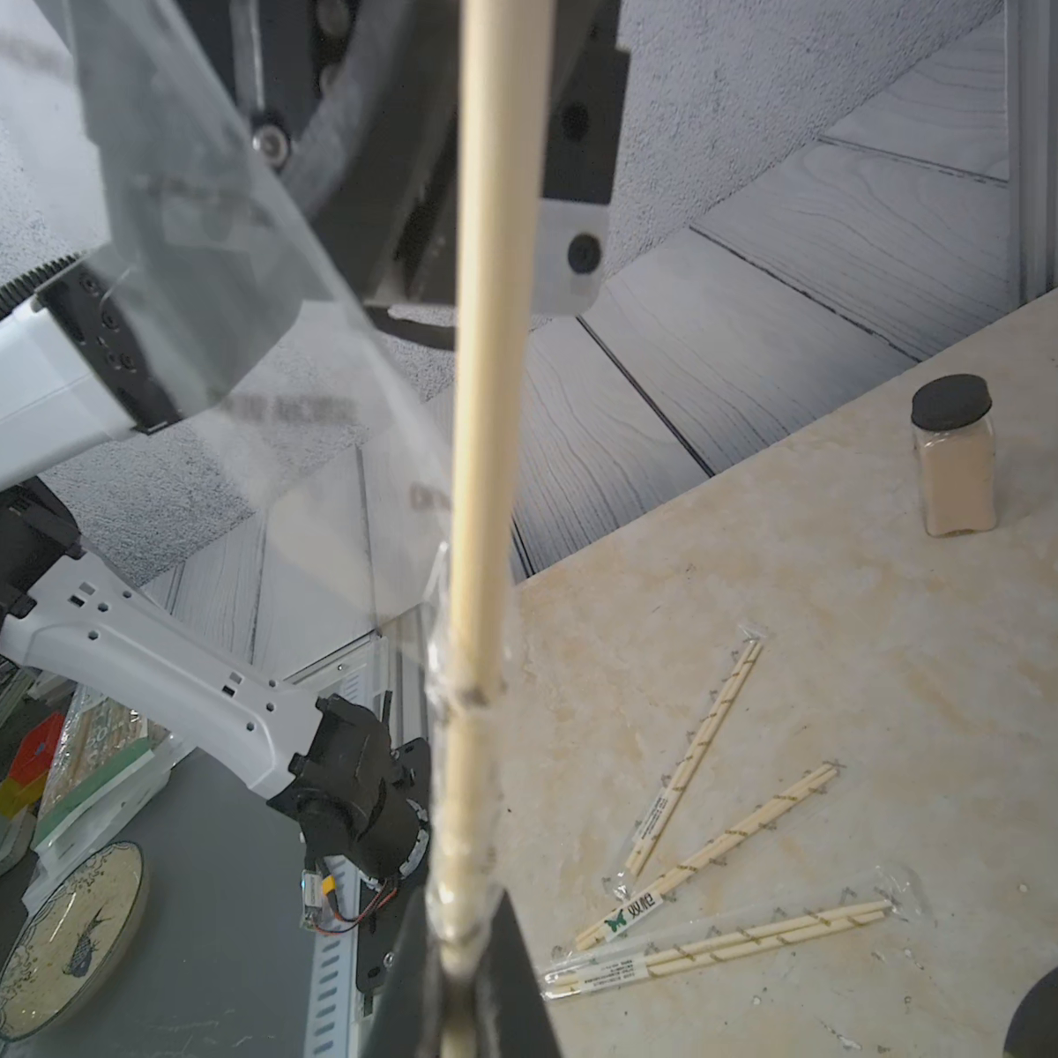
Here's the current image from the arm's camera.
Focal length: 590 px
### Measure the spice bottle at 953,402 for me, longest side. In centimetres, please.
Approximately 10.7 centimetres.

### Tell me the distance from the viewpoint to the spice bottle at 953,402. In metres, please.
Roughly 0.395 metres from the viewpoint.

